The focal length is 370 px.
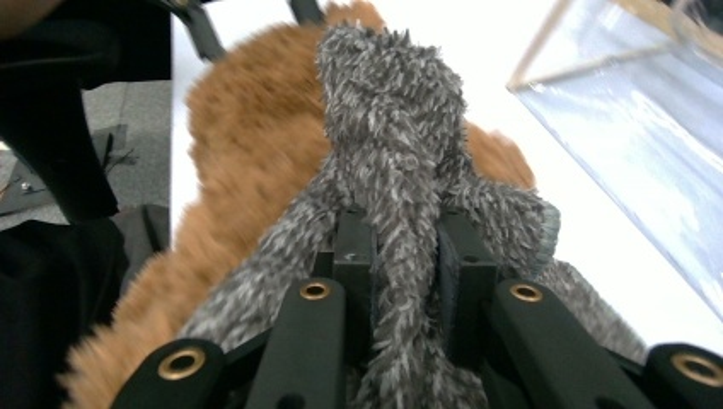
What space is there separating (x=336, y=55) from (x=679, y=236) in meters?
0.254

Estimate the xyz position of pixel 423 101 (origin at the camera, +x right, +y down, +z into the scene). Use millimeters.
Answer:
(17, -29, 103)

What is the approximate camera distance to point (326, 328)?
5.8 cm

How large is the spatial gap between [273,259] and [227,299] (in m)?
0.014

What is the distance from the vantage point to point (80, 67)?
35.8 centimetres

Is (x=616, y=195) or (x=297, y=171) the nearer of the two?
(x=297, y=171)

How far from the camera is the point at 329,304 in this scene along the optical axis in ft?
0.210

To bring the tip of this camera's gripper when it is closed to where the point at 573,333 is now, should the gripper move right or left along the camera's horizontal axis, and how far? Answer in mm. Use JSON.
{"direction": "right", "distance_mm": 24}

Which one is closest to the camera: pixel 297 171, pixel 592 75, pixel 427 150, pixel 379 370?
pixel 379 370

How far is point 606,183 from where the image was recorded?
27.0 cm

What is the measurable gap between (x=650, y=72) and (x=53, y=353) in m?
0.552

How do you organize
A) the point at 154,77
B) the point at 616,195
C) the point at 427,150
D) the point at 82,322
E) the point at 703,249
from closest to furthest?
the point at 427,150 → the point at 703,249 → the point at 616,195 → the point at 82,322 → the point at 154,77

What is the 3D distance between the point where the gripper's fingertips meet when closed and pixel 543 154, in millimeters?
229

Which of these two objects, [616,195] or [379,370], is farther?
[616,195]

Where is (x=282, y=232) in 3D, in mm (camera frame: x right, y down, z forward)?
(-20, 7, 94)

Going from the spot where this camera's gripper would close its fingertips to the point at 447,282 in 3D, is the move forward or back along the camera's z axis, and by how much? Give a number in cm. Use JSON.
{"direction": "back", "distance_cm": 3.4}

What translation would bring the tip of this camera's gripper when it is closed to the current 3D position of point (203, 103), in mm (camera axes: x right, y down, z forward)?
(-85, -56, 67)

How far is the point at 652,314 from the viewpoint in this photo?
0.209 meters

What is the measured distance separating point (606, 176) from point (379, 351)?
272 mm

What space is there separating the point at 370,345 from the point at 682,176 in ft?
1.013

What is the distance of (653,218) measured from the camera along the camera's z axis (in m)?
0.248

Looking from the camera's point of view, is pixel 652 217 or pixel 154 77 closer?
pixel 652 217

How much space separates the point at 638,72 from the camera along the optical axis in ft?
1.149

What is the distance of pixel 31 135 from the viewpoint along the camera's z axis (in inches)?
15.75

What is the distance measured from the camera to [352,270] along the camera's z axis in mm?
71

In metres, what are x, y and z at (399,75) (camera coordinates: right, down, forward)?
(0.011, -0.037, 0.105)

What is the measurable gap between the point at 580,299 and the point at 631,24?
0.446 m
